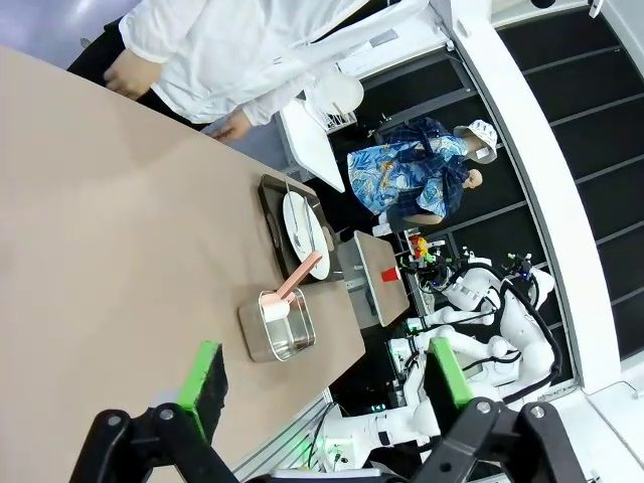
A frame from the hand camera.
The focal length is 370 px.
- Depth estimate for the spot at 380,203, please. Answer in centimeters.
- Approximately 203.3 cm
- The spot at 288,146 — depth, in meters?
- Approximately 1.301 m
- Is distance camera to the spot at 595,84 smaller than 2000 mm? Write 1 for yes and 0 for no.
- 0
